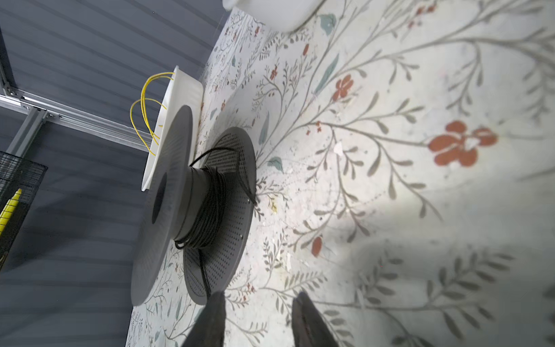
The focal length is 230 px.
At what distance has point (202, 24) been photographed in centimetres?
52.2

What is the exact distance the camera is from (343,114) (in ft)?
0.47

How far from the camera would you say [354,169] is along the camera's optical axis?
12.7 cm

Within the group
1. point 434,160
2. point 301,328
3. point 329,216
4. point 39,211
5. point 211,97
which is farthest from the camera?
point 39,211

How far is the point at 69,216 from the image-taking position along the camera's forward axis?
59.7cm

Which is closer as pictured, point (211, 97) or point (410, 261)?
point (410, 261)

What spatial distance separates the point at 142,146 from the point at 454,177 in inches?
35.86

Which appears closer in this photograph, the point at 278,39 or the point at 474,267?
the point at 474,267

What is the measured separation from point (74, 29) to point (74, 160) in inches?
14.00

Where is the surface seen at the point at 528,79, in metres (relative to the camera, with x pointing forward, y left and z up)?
(0.082, -0.081, 0.029)

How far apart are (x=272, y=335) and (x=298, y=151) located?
116 millimetres

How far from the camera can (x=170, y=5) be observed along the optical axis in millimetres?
483

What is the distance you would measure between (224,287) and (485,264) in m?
0.19

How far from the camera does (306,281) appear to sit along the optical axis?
0.441 feet

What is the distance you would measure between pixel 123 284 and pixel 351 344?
2.408 feet

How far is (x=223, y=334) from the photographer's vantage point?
0.09m

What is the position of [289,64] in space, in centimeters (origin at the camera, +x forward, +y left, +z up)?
(21.4, -1.0, 9.5)

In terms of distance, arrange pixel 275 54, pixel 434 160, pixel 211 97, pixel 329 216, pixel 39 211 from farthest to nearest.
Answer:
pixel 39 211
pixel 211 97
pixel 275 54
pixel 329 216
pixel 434 160

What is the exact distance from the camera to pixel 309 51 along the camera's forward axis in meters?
0.19

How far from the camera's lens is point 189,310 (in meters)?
0.26

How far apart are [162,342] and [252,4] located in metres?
0.40

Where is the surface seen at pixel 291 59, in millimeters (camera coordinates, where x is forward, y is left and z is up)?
(213, -11, 99)

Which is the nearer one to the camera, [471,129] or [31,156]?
[471,129]
